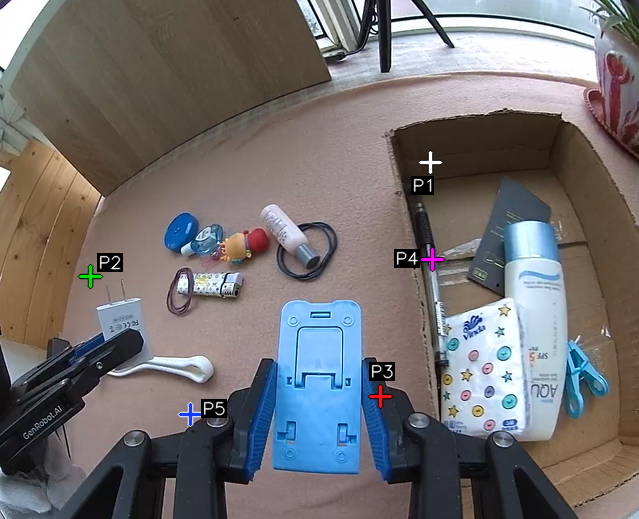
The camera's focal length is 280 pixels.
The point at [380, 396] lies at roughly 0.084 metres from the camera.
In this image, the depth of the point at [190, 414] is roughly 0.219 metres.
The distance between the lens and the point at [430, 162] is 0.211 metres.
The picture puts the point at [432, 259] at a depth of 0.182 metres.
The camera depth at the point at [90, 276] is 0.399 metres.
